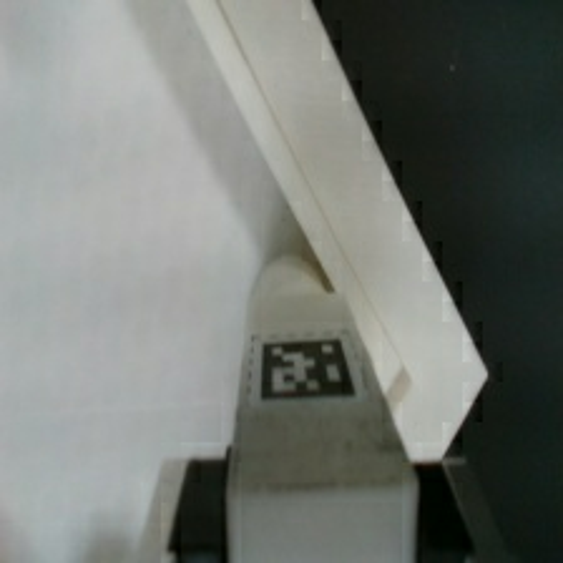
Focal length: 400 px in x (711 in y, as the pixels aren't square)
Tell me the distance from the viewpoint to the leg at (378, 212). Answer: 127mm
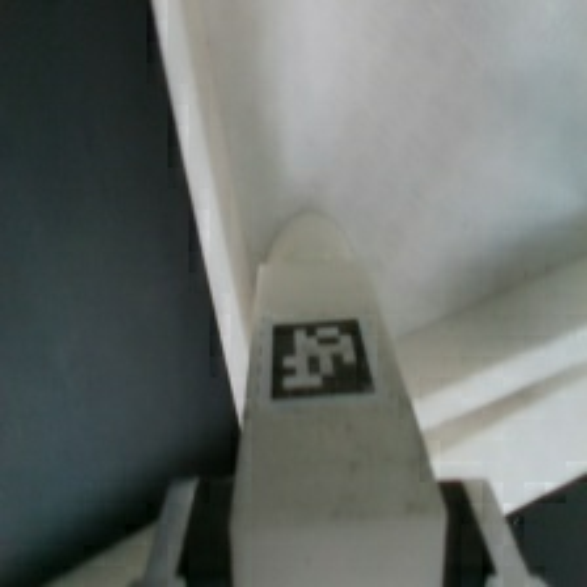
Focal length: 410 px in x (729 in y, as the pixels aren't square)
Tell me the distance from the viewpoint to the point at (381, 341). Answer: 84mm
